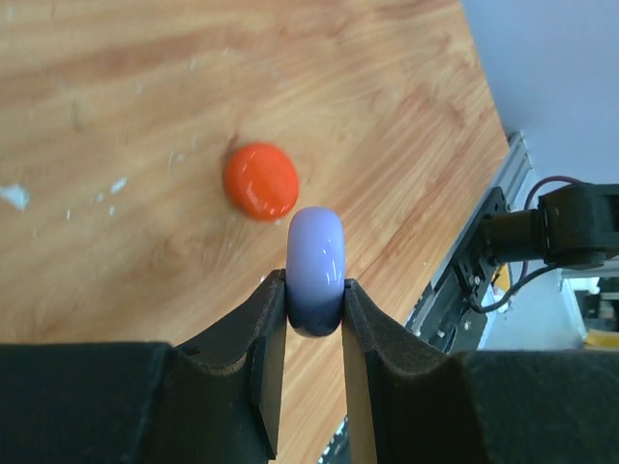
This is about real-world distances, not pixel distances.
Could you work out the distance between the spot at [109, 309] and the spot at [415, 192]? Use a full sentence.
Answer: The straight-line distance between the spot at [109, 309] and the spot at [415, 192] is 0.300 metres.
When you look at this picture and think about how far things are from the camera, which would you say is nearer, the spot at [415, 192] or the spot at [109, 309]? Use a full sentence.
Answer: Comparing how far the spot at [415, 192] and the spot at [109, 309] are from the camera, the nearer is the spot at [109, 309].
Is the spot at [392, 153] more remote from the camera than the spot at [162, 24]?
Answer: yep
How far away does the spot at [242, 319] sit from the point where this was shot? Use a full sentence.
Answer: The camera depth at the spot at [242, 319] is 0.096 metres.
